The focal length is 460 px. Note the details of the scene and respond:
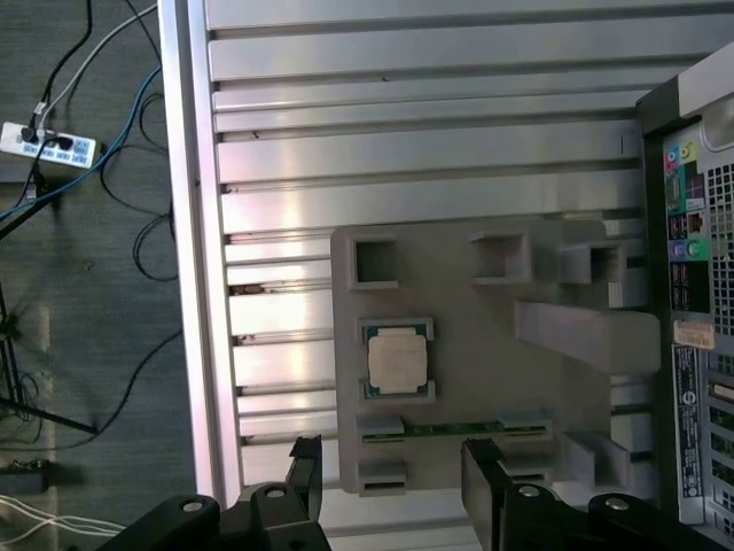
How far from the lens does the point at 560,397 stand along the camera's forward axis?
1.172 feet

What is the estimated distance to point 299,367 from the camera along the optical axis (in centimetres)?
35.6

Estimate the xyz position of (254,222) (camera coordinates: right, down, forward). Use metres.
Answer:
(-0.087, -0.046, 0.352)

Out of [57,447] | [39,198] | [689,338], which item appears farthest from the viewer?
[57,447]

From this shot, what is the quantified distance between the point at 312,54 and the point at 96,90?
1071 mm

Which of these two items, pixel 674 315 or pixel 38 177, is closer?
pixel 674 315

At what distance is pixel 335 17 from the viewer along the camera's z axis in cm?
35.0

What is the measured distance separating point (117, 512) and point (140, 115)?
1039 millimetres

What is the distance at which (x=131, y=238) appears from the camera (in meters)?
1.160

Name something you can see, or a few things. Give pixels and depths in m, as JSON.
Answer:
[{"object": "cpu", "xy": [398, 361], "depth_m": 0.337}, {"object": "power strip", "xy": [47, 144], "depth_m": 1.119}, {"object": "thin green memory stick", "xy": [454, 428], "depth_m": 0.348}, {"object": "grey holder plate", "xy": [459, 300], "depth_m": 0.352}]

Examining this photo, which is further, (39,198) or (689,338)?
(39,198)

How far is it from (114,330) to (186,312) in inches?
38.23

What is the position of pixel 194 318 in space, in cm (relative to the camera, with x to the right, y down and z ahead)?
(-13.4, 2.9, 35.0)

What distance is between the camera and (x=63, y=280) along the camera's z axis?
1.158 m

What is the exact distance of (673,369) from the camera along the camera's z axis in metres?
0.347

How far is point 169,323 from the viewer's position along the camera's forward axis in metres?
1.172

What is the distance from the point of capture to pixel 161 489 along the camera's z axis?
3.886ft

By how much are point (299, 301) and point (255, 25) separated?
0.216m
